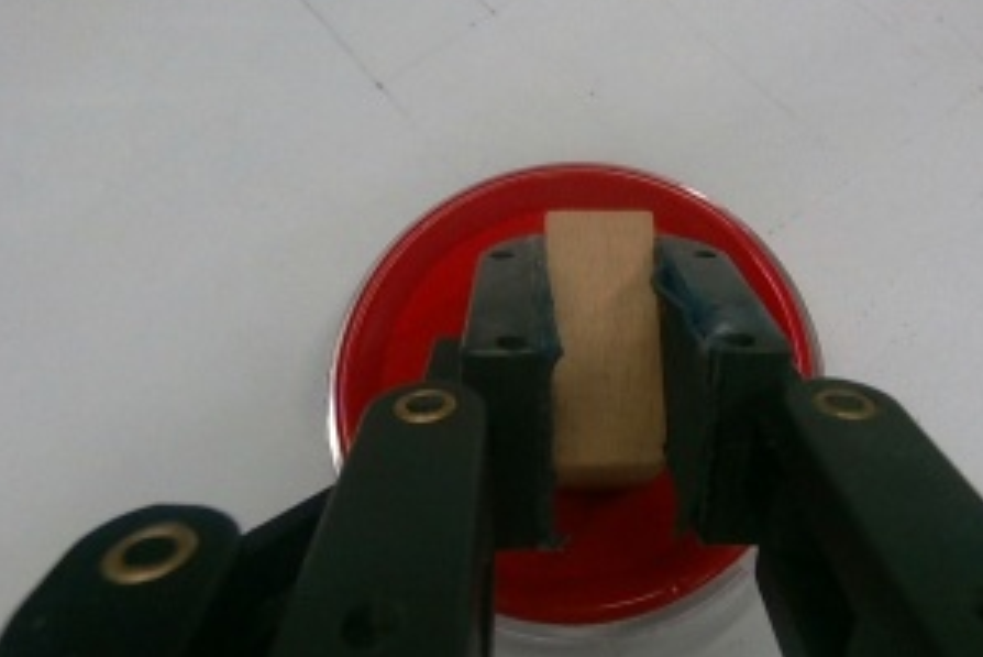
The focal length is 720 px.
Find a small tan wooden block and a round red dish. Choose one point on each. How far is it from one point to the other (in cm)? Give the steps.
Small tan wooden block: pixel (605, 381), depth: about 10.1 cm
Round red dish: pixel (625, 569), depth: about 10.6 cm
Difference across the image: about 2.8 cm
Depth difference = 10.6 - 10.1 = 0.5 cm
Distance = sqrt(difference across the image^2 + depth difference^2) = sqrt(2.8^2 + 0.5^2) = 2.8 cm
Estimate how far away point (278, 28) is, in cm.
16.2
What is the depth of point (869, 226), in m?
0.14
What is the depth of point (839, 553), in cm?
6.5
